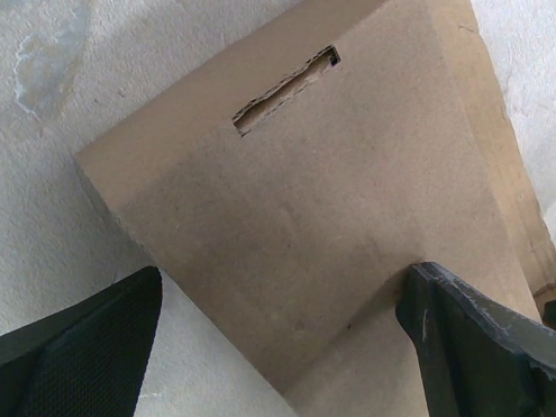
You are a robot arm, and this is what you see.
I'd like the distance from the camera to the point at 181,227. Answer in inches.
Estimated at 4.1 inches.

How much larger is the depth of the point at 543,251 than that of the point at 36,28? Answer in inches.
That's about 4.4 inches.

How far off is the point at 368,55 from the point at 30,207? Answer in inches.
About 3.9 inches apart.

